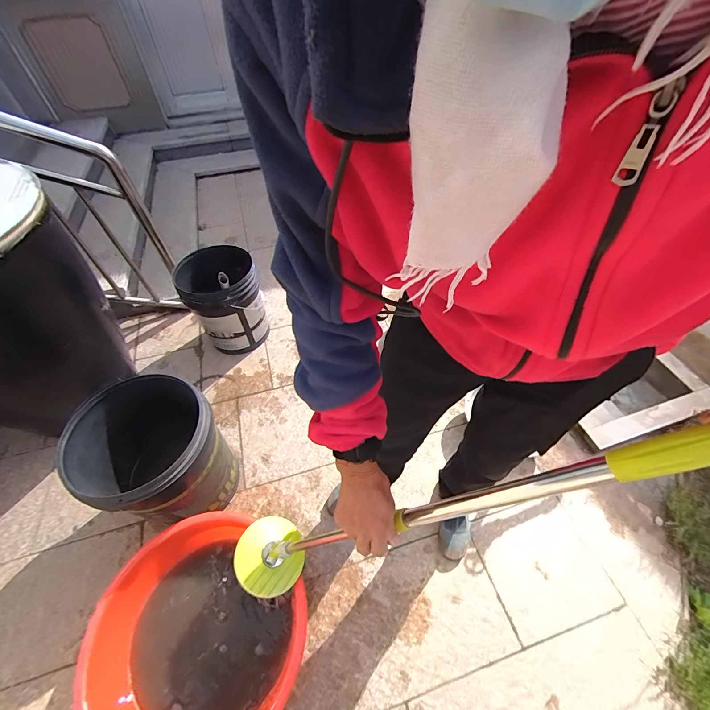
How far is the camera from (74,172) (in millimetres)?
1471

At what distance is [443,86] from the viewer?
116 millimetres

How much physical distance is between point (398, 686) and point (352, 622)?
0.159 metres

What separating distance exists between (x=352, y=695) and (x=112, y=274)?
63.73 inches

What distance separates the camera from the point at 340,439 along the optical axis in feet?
1.303

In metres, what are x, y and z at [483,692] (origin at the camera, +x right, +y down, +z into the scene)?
(0.297, 0.782, 0.776)

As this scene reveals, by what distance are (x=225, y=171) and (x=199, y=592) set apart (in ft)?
7.469

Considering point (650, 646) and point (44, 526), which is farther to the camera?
point (44, 526)

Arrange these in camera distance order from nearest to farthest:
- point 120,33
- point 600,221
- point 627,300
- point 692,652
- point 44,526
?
1. point 600,221
2. point 627,300
3. point 692,652
4. point 44,526
5. point 120,33

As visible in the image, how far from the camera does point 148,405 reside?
0.941 metres

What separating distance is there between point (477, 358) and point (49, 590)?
3.842 feet

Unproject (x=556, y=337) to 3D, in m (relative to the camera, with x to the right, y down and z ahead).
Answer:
(0.157, -0.014, 0.261)

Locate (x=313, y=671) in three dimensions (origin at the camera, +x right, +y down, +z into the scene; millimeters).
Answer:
(-99, 752, 795)

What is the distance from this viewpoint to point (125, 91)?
1.625m

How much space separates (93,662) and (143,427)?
50.1 cm

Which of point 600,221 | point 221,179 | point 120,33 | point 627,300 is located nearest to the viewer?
point 600,221

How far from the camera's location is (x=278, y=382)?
1352 millimetres

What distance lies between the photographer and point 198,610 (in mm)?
829

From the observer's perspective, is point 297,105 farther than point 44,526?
No

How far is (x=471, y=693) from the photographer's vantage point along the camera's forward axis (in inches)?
30.51

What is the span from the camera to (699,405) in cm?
120.9

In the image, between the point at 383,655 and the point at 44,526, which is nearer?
the point at 383,655

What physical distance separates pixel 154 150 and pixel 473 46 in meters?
2.368
